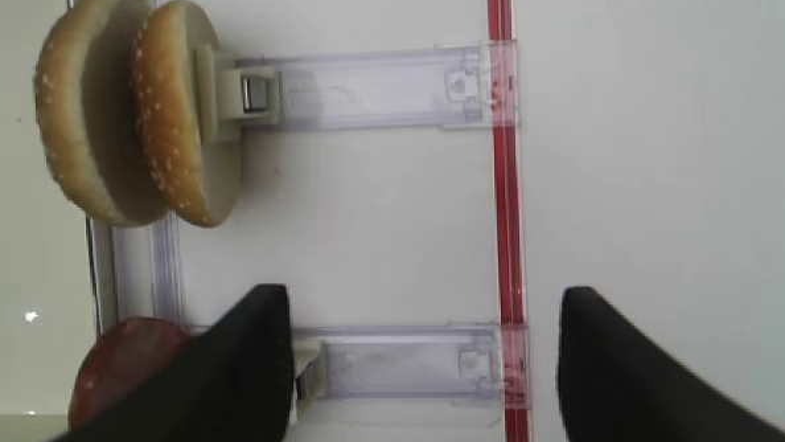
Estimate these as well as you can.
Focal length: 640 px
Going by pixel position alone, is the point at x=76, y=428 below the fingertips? Yes
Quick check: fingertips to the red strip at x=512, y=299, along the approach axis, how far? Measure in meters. 0.151 meters
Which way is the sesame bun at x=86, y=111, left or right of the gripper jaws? Left
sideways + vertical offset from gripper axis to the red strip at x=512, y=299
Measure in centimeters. 4.0 centimeters to the right / 9.5 centimeters down
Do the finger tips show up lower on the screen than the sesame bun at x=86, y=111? Yes
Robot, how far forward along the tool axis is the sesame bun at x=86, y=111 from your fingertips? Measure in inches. 4.2 inches
